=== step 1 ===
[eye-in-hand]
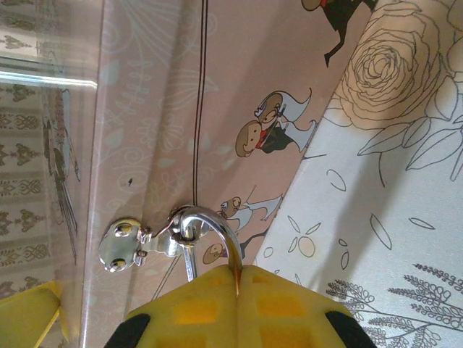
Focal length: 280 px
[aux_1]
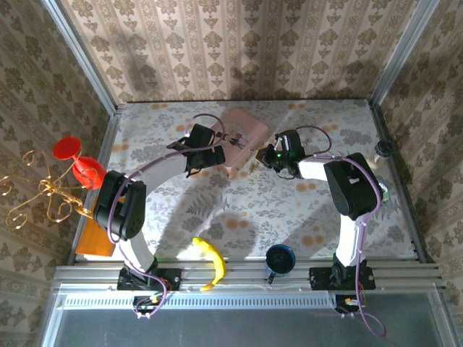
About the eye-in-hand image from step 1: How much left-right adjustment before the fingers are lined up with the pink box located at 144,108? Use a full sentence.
The left-right offset of the pink box located at 144,108 with respect to the end effector is 2.2 cm left.
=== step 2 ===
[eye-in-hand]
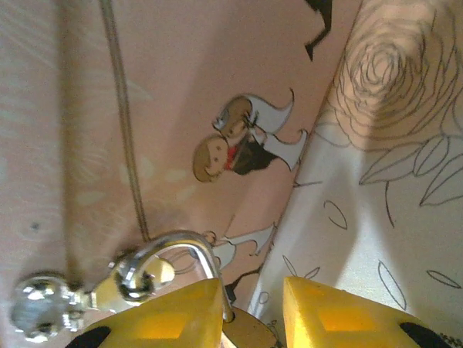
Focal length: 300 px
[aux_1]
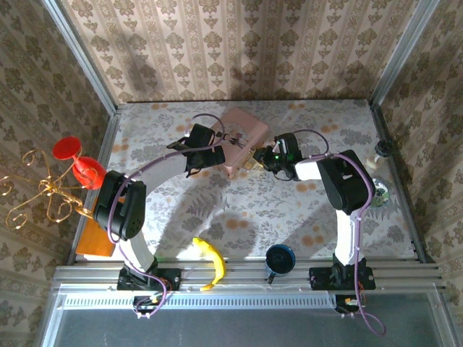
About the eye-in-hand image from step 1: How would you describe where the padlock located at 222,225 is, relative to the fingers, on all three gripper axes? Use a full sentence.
Expressed in the hand's own frame, the displacement to the padlock located at 222,225 is 0.5 cm left, 2.0 cm up and 0.4 cm forward.
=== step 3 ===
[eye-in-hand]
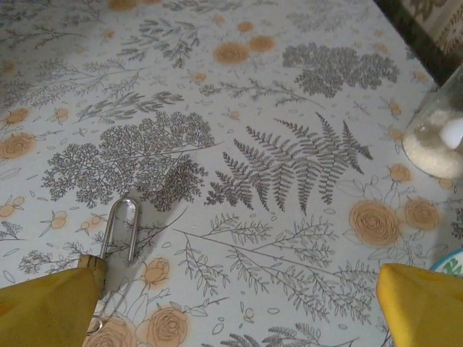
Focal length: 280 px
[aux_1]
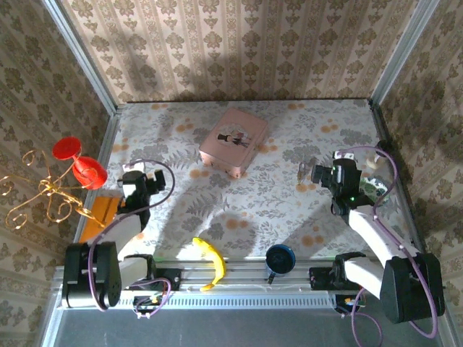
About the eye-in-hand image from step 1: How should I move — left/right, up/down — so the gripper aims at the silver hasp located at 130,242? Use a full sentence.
In the plane normal to the approach direction, the tool must move to align with the silver hasp located at 130,242 by 3.3 cm left and 1.6 cm up.
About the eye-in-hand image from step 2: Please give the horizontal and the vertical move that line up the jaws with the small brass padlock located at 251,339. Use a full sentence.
Lining up the fingers on the small brass padlock located at 251,339 means moving them 0.0 cm left and 2.3 cm down.
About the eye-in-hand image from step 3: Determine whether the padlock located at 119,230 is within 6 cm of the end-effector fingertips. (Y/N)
N
